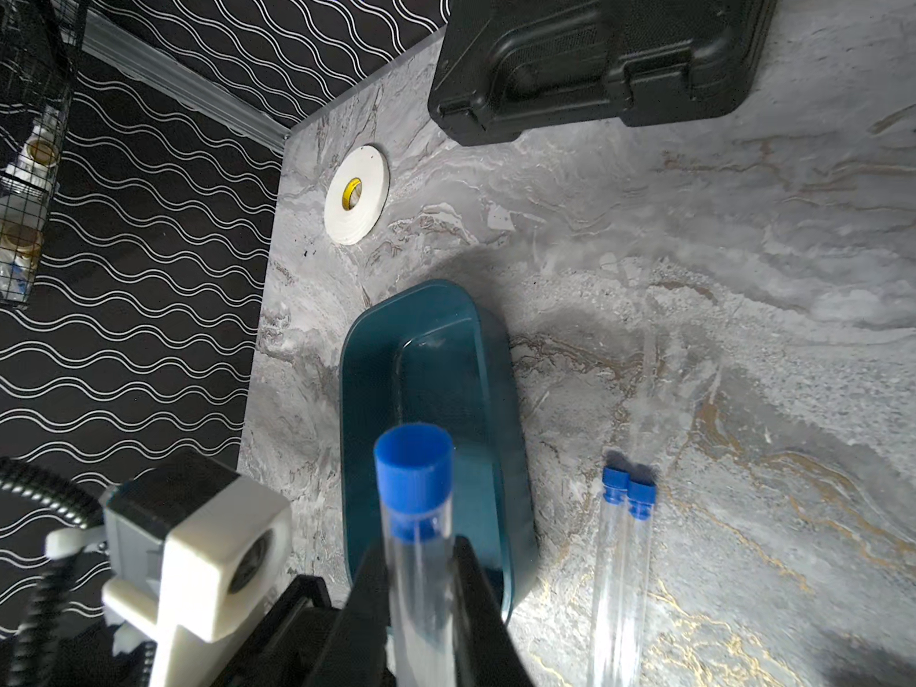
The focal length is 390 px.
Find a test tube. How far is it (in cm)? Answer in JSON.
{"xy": [407, 493], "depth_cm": 7.4}
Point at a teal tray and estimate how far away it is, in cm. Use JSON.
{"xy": [426, 367], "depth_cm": 38.5}
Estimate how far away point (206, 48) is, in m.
0.573
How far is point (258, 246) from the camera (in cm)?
73.6
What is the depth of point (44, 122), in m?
0.456
